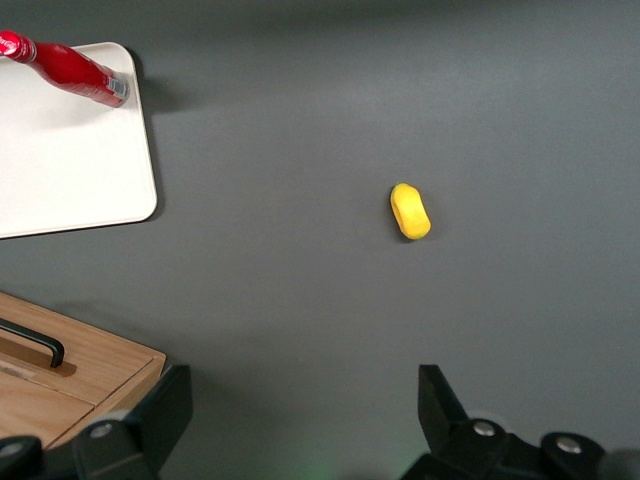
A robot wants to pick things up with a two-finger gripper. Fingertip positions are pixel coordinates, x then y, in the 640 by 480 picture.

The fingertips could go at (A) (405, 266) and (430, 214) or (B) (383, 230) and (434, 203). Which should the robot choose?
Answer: B

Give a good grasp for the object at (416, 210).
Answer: [[388, 218], [426, 203]]

